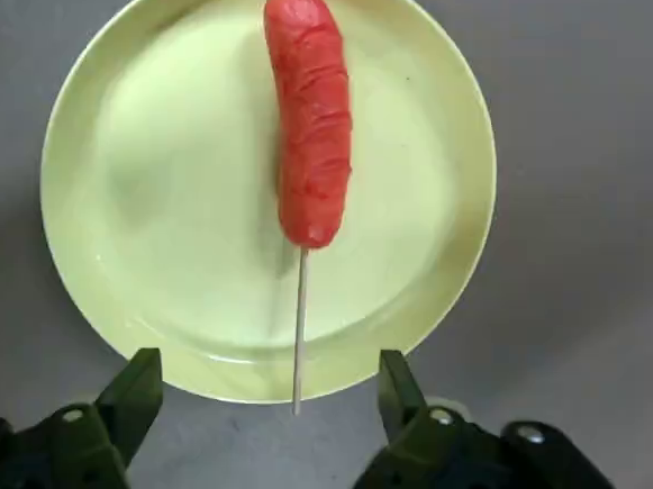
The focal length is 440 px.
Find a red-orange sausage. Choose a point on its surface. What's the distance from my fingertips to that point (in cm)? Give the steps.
Where the fingertips would meet: at (272, 367), depth ≈ 15.6 cm
Red-orange sausage: at (311, 163), depth ≈ 16.3 cm
Ahead = object depth − fingertip depth = 16.3 − 15.6 = 0.7 cm
Right of the fingertips ≈ 1.4 cm
Down from the fingertips ≈ -7.4 cm
Straight-line distance = √(ahead² + right² + down²) = √(0.7² + 1.4² + (-7.4)²) = 7.6 cm
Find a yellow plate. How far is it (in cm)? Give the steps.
Position in the image: (159, 174)
Edges: (41, 178), (495, 178)
Span in the image = 495 − 41 = 454 px
Real span ≈ 18.0 cm
Depth = focal length × real span / span in the image = 440 × 18.0 / 454 = 17.4 cm
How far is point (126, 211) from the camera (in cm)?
18.1
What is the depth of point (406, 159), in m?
0.197
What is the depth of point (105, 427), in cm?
10.3
